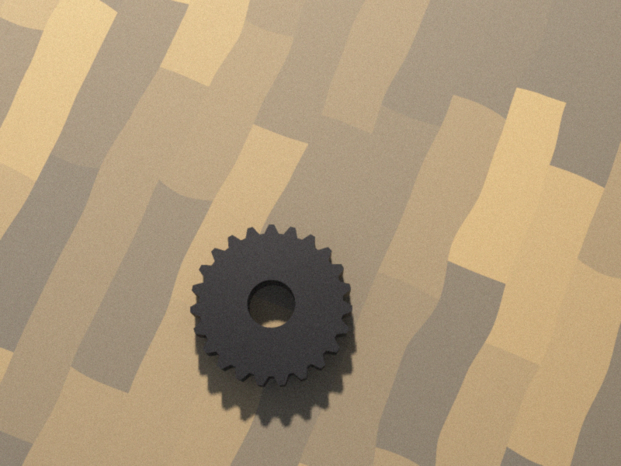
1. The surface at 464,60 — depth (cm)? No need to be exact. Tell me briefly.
The distance from the camera to the surface at 464,60 is 27 centimeters.
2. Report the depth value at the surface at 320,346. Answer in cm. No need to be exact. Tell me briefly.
In this image, the depth of the surface at 320,346 is roughly 24 centimeters.
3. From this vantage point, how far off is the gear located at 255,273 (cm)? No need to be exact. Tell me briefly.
The distance from the camera to the gear located at 255,273 is 25 centimeters.
